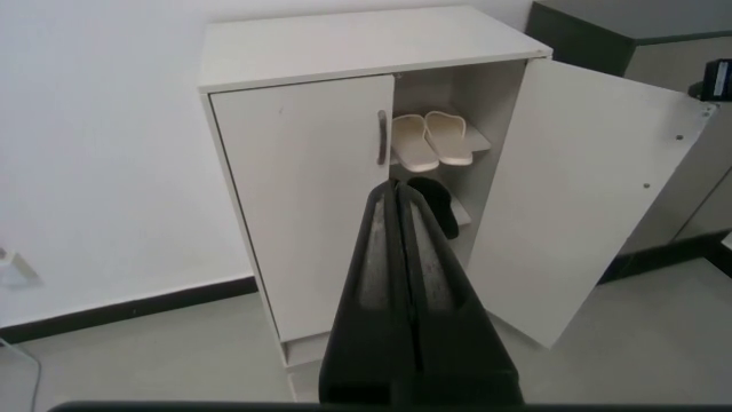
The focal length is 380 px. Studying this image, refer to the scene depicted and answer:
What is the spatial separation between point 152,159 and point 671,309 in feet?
4.590

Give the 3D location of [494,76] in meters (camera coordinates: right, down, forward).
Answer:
(0.223, -0.232, 0.636)

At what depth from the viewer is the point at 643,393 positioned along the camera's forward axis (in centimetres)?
91.3

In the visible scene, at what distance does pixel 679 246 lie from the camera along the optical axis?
121.8cm

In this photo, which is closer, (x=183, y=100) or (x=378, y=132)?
(x=378, y=132)

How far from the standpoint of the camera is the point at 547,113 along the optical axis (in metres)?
0.554

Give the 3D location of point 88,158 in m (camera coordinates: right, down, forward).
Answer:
(-0.514, -0.100, 0.691)

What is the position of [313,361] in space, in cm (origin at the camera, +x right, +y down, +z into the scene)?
(-12.3, 36.4, 91.1)

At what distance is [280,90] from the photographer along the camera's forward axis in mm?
439

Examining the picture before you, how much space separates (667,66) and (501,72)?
0.280 meters

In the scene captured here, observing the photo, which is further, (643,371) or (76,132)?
(643,371)

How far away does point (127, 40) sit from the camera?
0.590 meters

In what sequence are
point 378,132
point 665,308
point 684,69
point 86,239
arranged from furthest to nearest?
point 665,308 > point 86,239 > point 684,69 > point 378,132

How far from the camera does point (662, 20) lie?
66.1cm

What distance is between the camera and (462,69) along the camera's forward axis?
73.9 cm

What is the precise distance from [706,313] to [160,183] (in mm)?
1473

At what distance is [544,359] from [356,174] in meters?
0.751

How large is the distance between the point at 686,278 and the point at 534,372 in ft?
2.095

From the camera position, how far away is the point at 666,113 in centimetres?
45.9

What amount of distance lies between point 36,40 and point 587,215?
89.4 cm

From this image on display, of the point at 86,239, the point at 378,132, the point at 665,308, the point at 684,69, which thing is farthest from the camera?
the point at 665,308

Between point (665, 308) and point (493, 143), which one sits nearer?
point (493, 143)

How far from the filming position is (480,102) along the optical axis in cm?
69.8
